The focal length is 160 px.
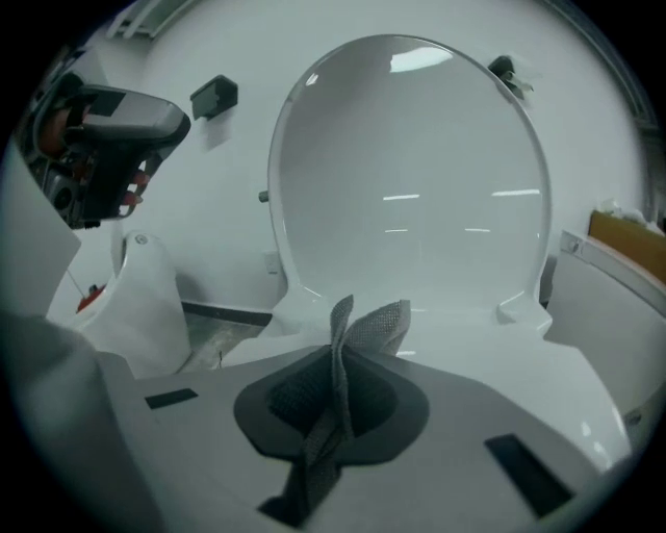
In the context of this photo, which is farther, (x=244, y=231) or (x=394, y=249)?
(x=244, y=231)

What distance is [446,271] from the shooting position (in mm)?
158

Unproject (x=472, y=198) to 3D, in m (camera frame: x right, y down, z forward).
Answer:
(0.157, -0.080, 0.140)

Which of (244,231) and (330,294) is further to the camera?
(244,231)

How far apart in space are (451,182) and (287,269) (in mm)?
225

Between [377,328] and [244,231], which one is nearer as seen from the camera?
[377,328]

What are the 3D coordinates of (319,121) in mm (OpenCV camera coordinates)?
(-22, -191, 161)

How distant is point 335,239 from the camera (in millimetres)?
186

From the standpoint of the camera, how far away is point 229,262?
669mm

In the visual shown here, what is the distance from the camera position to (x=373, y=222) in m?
0.17

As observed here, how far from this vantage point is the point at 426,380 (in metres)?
0.06

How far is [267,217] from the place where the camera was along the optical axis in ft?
1.89

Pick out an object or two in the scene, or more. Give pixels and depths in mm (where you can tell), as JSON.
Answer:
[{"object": "cloth", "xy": [369, 325], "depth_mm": 113}, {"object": "seat", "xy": [478, 350]}]

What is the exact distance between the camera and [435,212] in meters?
0.16

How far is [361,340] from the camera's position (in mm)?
110

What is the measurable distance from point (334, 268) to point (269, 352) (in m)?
0.12

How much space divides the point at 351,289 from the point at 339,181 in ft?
0.43

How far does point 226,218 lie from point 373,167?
68.4cm
